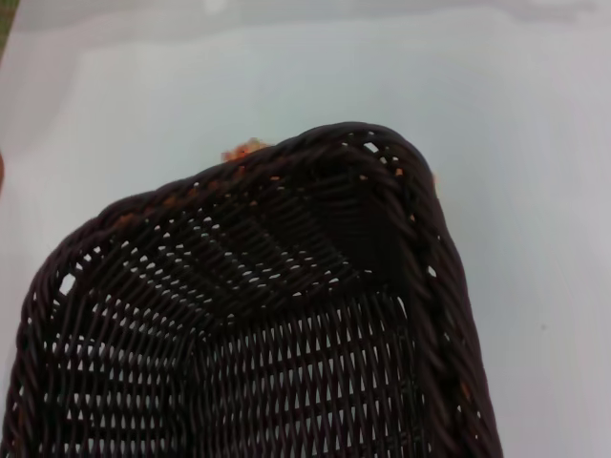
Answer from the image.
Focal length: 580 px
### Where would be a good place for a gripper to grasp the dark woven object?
By its braided rim

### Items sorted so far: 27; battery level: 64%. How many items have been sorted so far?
27 items

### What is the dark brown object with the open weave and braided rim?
A wicker basket

### how far away is the basket seen at (287,325) from the camera in this shot
~37.2 cm

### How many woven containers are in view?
One

